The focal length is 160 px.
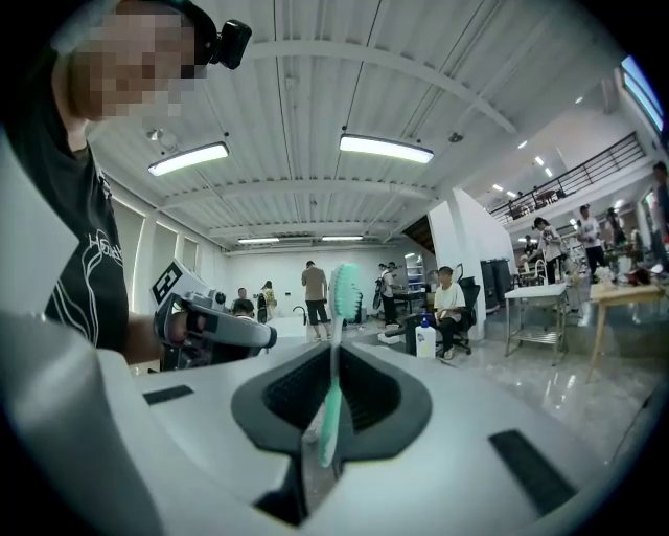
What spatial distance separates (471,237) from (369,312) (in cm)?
358.9

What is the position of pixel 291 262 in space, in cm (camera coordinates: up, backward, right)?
(10.3, -473.3, -134.6)

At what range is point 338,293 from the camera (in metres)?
0.100

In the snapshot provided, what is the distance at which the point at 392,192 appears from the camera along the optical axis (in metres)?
2.558

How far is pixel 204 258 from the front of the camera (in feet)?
12.254

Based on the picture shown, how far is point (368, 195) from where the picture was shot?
2962mm

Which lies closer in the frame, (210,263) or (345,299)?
(345,299)

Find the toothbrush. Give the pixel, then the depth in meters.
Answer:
[342, 288], 0.100 meters

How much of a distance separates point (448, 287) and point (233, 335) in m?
2.387

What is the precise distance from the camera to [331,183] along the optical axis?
7.929ft

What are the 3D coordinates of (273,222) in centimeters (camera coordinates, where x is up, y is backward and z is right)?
(110.2, -380.0, -157.4)

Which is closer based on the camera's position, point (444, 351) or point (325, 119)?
point (325, 119)

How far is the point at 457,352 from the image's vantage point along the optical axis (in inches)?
67.39

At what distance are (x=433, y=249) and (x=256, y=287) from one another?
5433 mm

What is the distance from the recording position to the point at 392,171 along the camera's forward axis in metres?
2.250

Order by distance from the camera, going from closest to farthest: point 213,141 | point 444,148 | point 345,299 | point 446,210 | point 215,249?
point 345,299
point 213,141
point 444,148
point 446,210
point 215,249

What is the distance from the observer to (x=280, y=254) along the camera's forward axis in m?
4.715

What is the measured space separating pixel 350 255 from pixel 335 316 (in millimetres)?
4764
